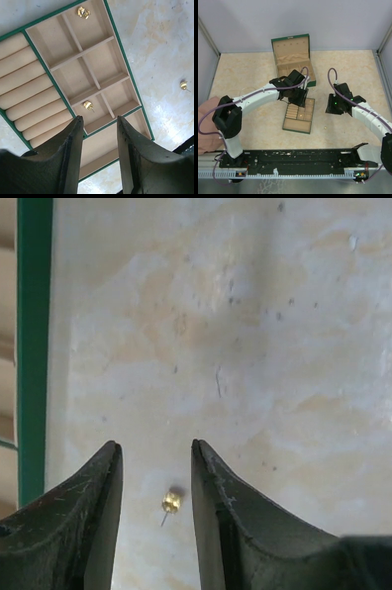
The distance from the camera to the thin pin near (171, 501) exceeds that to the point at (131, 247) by 0.046 m.
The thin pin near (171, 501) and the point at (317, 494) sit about 0.076 m from each other.
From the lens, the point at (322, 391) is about 0.194 m away.
